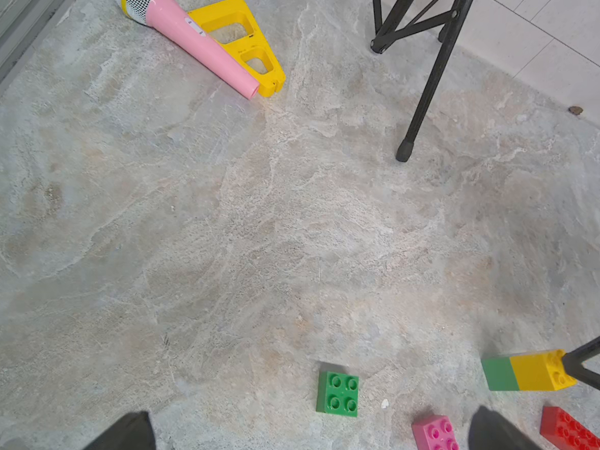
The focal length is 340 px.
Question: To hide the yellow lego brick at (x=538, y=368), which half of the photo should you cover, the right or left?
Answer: right

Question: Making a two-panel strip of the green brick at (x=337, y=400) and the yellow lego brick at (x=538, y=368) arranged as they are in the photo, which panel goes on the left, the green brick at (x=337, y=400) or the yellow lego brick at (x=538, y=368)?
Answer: the green brick

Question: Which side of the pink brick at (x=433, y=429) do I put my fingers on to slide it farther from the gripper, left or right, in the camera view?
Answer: left

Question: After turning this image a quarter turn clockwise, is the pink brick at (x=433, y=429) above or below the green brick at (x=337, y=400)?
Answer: below

